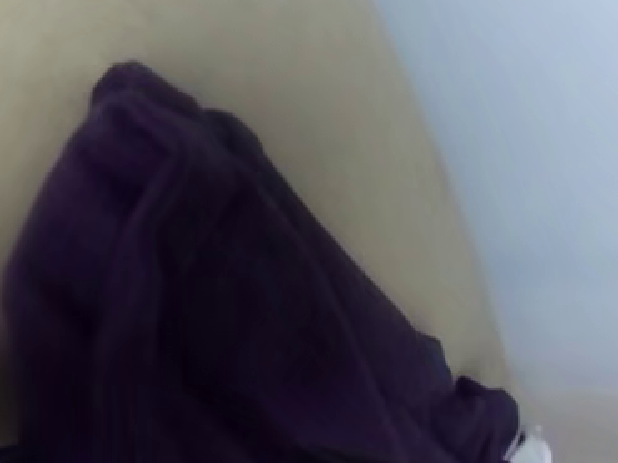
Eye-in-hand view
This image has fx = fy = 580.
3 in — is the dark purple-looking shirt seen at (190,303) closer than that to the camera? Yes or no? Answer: no
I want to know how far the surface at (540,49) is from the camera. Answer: 432 mm
